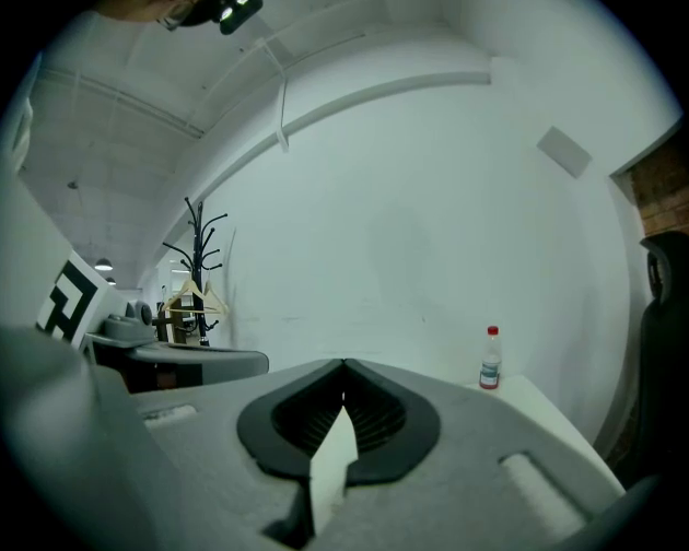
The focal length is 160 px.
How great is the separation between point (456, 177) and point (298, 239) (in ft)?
2.392

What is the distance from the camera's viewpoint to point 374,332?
603mm

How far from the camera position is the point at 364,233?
2.089 feet

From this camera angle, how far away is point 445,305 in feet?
1.680

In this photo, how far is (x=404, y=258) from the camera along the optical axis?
0.575m

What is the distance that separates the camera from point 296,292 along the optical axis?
74.9 centimetres

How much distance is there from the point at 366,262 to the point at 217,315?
1177mm

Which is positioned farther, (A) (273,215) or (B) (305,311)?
(A) (273,215)

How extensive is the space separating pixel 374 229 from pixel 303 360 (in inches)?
26.32

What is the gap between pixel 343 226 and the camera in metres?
0.672

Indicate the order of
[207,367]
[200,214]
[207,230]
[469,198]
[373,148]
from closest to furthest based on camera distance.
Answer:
[207,367], [469,198], [373,148], [200,214], [207,230]

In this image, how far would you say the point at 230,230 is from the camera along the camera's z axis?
1.016 meters

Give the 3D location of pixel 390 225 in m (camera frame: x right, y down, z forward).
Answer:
(0.176, -0.189, 0.598)

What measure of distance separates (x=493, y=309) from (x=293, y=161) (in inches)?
46.33

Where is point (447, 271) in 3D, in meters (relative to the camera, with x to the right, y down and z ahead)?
(0.356, -0.013, 0.515)

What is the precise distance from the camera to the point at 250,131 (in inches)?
38.01

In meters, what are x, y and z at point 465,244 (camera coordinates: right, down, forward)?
(0.420, -0.108, 0.494)

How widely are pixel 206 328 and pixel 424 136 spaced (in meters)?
1.455

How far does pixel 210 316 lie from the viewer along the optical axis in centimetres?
106.6

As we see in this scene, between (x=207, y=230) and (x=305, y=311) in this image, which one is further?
(x=207, y=230)

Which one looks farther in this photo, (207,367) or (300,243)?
(300,243)

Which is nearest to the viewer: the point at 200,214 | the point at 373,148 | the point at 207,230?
the point at 373,148

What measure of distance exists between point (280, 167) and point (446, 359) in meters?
1.260
